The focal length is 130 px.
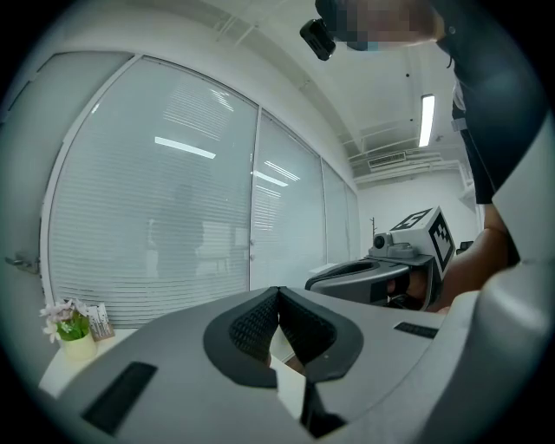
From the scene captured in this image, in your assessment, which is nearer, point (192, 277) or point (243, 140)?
point (192, 277)

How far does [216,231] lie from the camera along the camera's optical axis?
0.633 m

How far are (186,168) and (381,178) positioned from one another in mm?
3343

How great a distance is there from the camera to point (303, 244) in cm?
110.4

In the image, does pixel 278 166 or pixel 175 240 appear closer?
pixel 175 240

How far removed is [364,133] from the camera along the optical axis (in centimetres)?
196.1

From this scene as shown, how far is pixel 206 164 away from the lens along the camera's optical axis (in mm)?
613

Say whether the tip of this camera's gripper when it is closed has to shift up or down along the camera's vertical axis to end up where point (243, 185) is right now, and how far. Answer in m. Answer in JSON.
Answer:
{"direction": "up", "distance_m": 0.287}

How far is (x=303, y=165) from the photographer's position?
4.073 feet

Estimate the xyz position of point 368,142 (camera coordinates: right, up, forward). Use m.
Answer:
(1.899, 1.705, 2.167)

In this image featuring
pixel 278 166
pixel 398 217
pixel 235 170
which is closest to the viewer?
pixel 235 170

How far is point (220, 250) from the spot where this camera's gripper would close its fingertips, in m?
0.616

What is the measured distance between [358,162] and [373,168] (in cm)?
37.9

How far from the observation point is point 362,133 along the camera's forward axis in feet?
6.510

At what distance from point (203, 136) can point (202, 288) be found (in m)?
0.807

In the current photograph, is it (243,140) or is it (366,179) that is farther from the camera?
(366,179)

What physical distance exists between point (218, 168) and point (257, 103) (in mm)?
760

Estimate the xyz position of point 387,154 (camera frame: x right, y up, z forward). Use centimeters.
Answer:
(232.0, 146.3, 210.2)

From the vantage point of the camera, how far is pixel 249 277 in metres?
0.724

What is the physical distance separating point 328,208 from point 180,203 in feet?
4.772

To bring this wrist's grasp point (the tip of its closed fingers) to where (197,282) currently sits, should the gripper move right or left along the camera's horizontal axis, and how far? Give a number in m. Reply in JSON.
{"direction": "left", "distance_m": 0.392}

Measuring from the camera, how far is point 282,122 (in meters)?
1.055

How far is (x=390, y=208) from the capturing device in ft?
7.654

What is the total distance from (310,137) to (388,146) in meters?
2.035

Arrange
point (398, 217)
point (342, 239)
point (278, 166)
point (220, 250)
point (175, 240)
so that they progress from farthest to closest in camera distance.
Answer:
point (398, 217)
point (342, 239)
point (278, 166)
point (220, 250)
point (175, 240)

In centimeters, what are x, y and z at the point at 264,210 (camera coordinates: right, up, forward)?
(-8.8, 8.7, 84.3)

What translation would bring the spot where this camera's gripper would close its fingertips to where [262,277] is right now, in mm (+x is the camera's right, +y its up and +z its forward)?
(-104, -283, 675)
